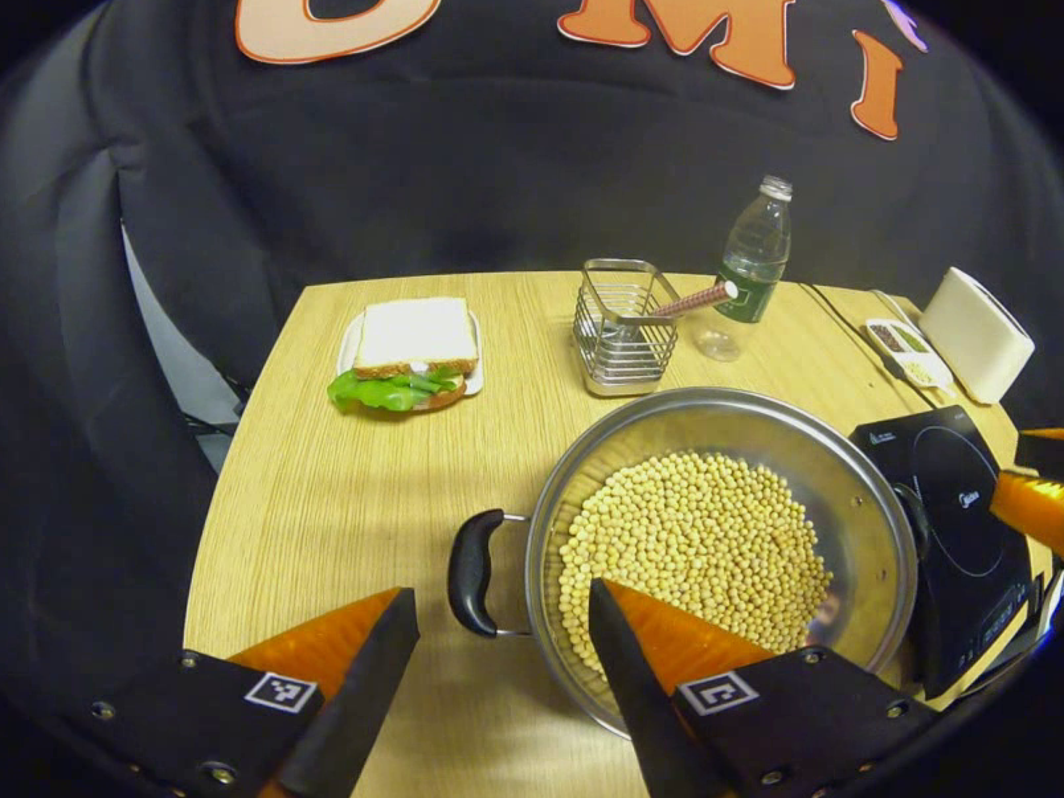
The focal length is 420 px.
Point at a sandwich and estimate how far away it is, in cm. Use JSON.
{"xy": [416, 359], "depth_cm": 29.8}
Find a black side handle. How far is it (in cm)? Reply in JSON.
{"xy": [469, 561], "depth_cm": 18.2}
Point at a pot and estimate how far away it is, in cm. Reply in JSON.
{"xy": [744, 425], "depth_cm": 26.2}
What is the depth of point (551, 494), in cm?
21.0
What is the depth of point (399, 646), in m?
0.116
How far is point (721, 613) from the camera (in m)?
0.197
